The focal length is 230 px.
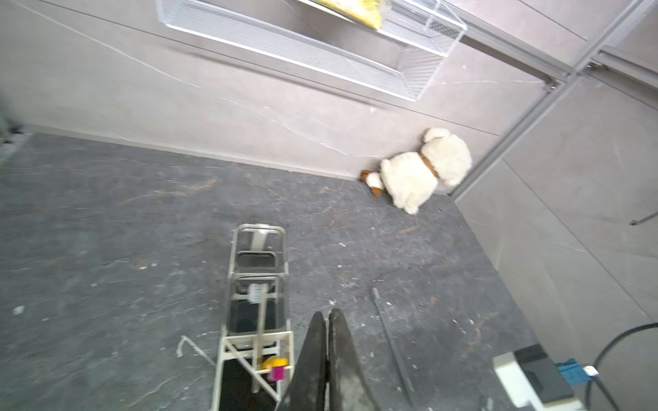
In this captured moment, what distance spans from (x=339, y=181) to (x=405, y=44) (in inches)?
13.62

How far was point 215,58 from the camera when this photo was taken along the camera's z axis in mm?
457

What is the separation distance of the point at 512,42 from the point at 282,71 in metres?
0.492

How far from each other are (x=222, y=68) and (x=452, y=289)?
693 mm

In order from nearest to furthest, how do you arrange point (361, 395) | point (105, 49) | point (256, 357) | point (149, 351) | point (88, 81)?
1. point (361, 395)
2. point (256, 357)
3. point (149, 351)
4. point (105, 49)
5. point (88, 81)

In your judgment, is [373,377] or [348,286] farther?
[348,286]

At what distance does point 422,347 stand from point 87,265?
0.581 meters

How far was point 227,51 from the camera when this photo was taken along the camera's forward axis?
0.451m

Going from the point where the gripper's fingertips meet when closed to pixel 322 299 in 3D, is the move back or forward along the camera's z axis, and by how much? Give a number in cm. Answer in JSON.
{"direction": "forward", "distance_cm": 34.3}

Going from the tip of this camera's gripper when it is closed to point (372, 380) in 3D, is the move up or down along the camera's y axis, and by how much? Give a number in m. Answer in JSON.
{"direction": "down", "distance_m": 0.233}

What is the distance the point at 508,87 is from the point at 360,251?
54.6 cm

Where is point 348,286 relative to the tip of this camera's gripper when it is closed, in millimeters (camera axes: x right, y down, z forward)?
(40, 121, 377)

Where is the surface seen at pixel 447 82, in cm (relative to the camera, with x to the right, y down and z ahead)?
(28.7, -26.0, 55.8)

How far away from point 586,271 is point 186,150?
97.9 cm

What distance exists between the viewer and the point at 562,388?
0.607 ft

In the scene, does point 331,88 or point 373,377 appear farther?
point 331,88

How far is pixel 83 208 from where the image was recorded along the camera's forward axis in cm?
40.3

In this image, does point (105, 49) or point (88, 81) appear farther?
point (88, 81)

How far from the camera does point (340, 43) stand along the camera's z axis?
468 mm

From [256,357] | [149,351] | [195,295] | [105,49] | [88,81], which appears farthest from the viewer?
[88,81]

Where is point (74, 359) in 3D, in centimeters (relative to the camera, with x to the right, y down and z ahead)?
(-31.7, 19.1, 28.8)

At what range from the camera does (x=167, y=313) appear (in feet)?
1.140

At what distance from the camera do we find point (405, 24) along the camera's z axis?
417 mm

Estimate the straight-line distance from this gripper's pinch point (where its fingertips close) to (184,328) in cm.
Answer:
35.3

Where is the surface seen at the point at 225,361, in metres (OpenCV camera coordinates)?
(-0.145, 0.217, 0.324)

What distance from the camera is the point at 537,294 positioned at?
0.599 meters

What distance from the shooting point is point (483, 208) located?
0.750 metres
